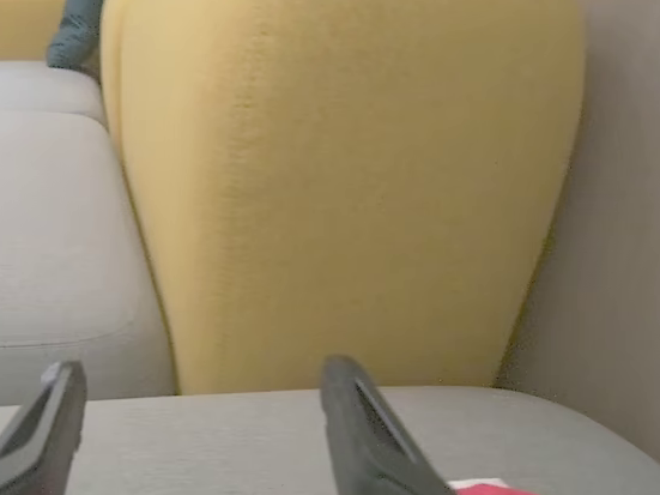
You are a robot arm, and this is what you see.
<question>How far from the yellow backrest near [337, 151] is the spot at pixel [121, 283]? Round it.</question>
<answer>28 cm</answer>
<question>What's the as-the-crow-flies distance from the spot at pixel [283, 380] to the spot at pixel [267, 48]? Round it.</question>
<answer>26 cm</answer>
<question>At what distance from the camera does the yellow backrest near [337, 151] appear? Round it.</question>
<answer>45 cm</answer>
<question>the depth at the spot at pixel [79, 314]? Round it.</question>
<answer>52 cm</answer>
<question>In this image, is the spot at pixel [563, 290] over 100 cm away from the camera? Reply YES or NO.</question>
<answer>NO</answer>
